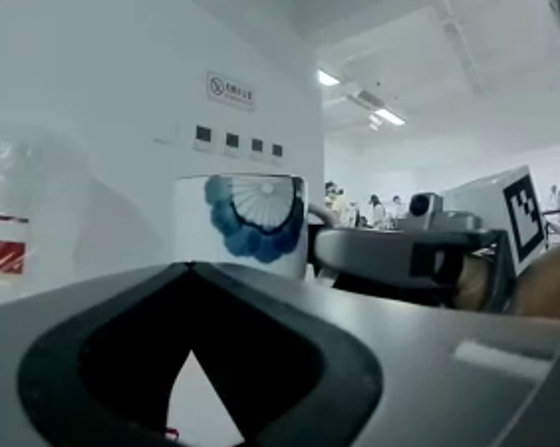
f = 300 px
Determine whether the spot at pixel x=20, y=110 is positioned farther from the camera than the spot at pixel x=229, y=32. No.
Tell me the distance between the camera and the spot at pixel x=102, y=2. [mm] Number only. 611
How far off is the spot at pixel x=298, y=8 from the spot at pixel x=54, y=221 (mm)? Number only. 1634
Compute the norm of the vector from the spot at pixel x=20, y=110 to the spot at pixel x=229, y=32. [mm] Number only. 857
